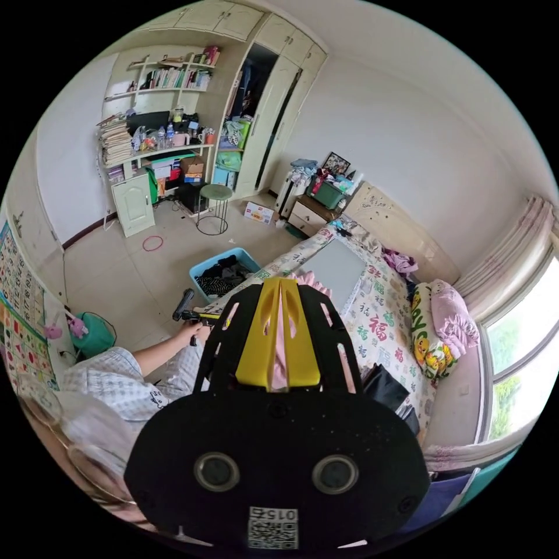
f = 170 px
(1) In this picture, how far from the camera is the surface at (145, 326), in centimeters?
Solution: 146.8 cm
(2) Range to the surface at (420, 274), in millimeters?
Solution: 2547 mm
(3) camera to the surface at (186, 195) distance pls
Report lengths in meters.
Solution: 2.491 m
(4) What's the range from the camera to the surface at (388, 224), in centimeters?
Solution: 256.5 cm
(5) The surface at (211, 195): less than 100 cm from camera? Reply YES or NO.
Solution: NO
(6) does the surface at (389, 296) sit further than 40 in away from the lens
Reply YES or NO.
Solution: YES
